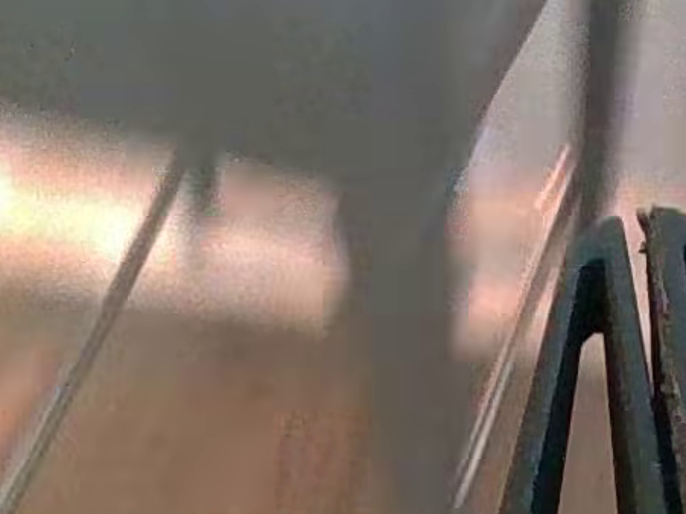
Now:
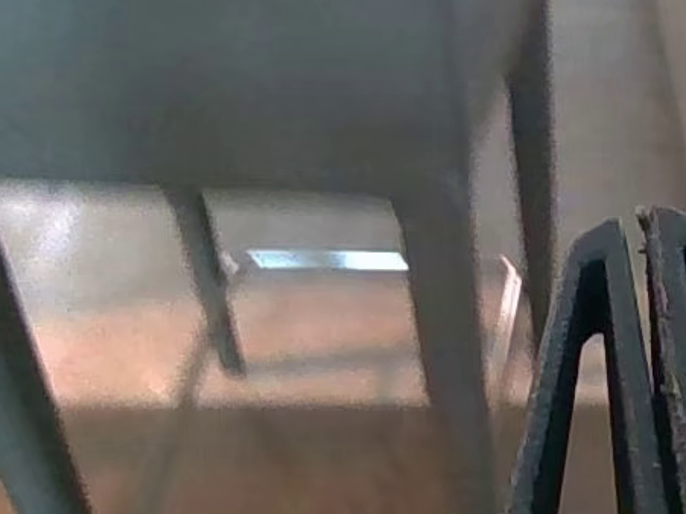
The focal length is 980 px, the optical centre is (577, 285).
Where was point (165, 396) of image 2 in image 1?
[97, 283]
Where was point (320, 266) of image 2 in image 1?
hidden
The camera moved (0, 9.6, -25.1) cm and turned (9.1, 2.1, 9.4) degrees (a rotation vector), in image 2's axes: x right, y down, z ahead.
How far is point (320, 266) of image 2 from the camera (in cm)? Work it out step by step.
In image 1: hidden, so can't triangulate
Estimated depth ≈ 133.0 cm
